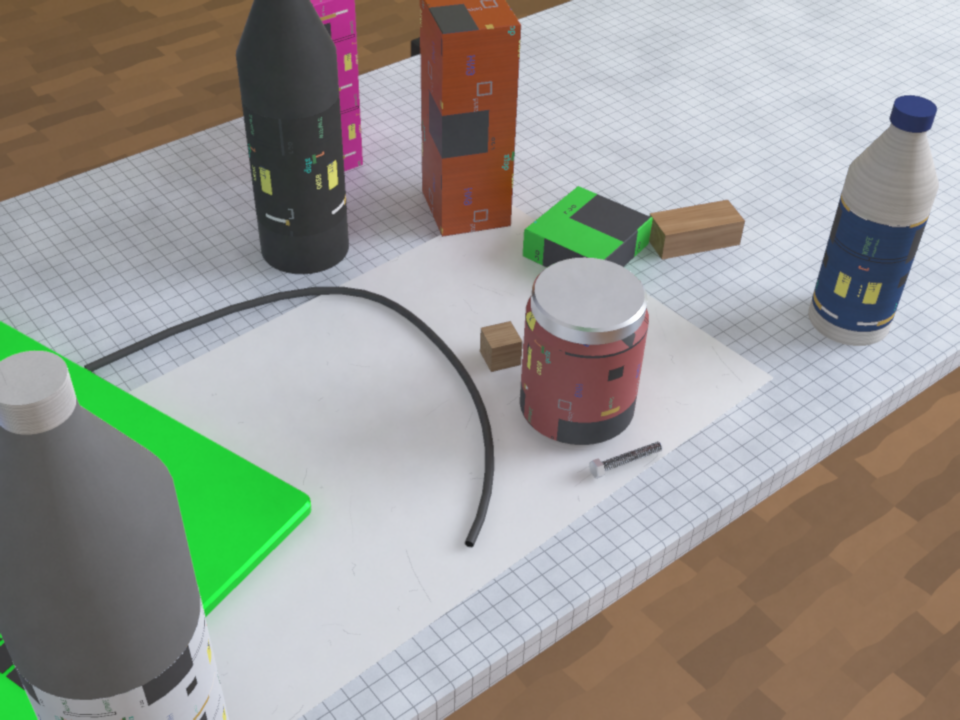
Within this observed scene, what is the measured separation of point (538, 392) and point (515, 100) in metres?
0.269

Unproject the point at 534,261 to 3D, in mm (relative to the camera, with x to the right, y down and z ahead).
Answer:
(47, -85, 1009)

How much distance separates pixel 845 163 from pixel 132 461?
0.850m

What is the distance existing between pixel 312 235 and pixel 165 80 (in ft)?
6.778

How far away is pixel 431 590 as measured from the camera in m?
0.757

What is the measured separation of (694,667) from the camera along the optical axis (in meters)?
1.682

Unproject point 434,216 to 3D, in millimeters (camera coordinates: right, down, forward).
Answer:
(-41, -128, 1048)

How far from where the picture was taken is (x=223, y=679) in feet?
2.316

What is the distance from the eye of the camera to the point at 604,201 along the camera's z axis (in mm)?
1027

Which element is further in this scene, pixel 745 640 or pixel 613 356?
pixel 745 640

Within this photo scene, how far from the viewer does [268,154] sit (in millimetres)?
915

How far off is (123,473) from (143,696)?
0.119 meters

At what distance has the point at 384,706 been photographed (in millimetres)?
696

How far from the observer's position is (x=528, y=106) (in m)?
1.200

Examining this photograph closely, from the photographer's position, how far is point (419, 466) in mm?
835

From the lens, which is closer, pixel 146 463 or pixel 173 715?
pixel 146 463

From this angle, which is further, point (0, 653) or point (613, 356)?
point (613, 356)
